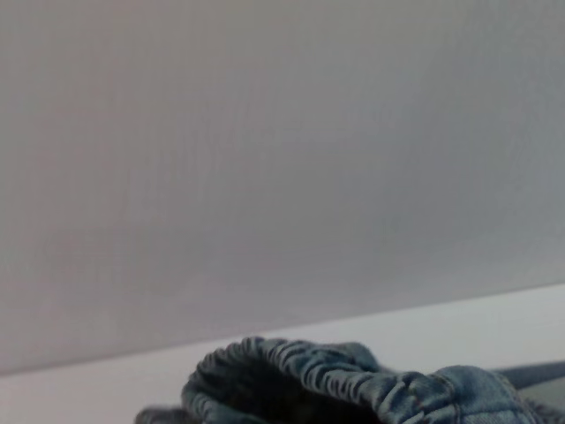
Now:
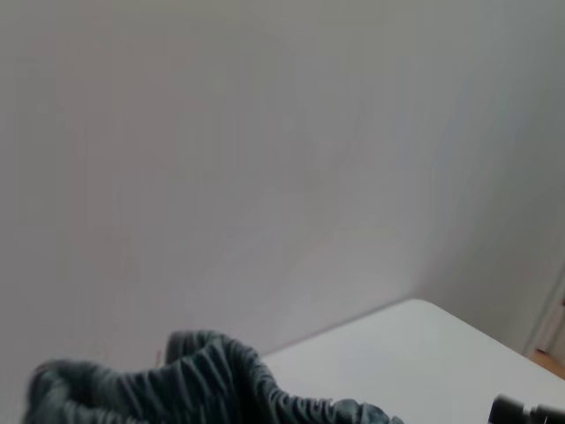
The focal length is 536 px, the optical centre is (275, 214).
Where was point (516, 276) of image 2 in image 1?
out of view
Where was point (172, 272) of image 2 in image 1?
[535, 192]
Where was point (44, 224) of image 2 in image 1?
[457, 131]
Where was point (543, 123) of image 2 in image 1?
out of view
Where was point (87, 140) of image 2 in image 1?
[516, 55]
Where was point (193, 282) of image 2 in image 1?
[548, 205]
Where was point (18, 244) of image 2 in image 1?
[434, 146]
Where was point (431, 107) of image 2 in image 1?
out of view
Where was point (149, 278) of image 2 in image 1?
[515, 195]
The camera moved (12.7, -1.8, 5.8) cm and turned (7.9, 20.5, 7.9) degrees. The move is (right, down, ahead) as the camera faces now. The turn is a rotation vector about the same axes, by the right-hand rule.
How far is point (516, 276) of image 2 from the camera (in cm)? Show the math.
In image 1: out of view, so can't triangulate
Depth by eye ≈ 98.6 cm
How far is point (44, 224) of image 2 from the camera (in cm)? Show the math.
In image 1: (457, 131)
Lens distortion: small
Without the rotation = (457, 131) rotated by (-7.9, -20.5, -7.9) degrees = (251, 199)
Disparity in x = 251 − 44 = 207 px
Pixels from centre = 251 − 275 = -24 px
Depth = (focal length × move right − pixels from centre × move ahead) ÷ disparity = (536 × 12.7 − (-24) × 5.8) ÷ 207 = (6807.2 − (-139.2)) ÷ 207 = 6946.4 ÷ 207 = 33.6 cm
